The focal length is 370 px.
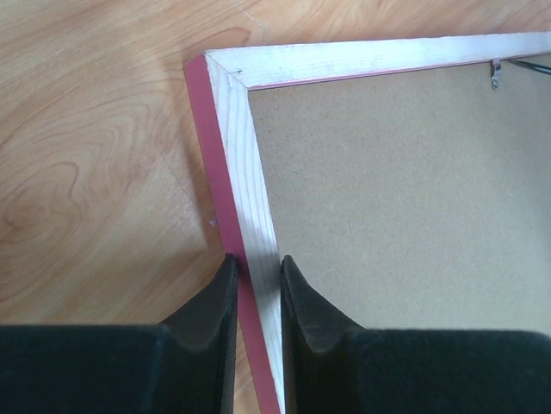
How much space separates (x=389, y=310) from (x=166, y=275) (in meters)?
0.123

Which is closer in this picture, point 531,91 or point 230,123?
point 230,123

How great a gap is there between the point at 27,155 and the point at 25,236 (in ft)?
0.084

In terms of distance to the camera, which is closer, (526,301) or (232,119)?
(232,119)

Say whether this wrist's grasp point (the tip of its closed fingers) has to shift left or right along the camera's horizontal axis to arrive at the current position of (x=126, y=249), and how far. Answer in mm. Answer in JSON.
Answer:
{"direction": "left", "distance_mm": 48}

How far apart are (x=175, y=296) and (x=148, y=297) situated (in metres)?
0.010

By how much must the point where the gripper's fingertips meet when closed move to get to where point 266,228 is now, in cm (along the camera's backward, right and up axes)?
(0.3, 0.2, 1.2)

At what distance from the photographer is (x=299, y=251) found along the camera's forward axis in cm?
16.5

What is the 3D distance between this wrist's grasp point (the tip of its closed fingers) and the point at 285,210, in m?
0.024

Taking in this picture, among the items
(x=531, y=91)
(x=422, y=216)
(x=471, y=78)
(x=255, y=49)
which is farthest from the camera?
(x=531, y=91)

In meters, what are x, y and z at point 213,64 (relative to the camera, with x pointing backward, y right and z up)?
(-0.129, -0.022, 0.050)

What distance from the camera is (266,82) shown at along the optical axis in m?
0.142

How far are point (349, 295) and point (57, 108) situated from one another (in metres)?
0.147

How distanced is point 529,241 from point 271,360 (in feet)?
0.819

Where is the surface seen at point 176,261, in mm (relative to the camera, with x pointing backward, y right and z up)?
(-143, -38, -21)

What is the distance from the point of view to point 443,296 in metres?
0.230

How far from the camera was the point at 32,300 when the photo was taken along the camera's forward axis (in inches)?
4.58

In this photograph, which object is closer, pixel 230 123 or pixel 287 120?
pixel 230 123

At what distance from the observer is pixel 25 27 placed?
11.1 centimetres

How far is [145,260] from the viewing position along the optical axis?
13.6 cm

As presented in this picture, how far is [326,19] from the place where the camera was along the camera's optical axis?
178 mm

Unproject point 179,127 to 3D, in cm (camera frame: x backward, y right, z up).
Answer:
(-14.1, -3.7, 3.0)

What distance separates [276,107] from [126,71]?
5.9 cm

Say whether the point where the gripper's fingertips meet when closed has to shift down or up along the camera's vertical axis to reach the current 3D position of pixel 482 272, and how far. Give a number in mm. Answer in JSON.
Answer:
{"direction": "down", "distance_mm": 24}

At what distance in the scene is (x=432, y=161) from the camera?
0.217 meters

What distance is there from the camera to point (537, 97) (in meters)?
0.289

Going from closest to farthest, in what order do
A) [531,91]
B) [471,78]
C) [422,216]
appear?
[422,216] → [471,78] → [531,91]
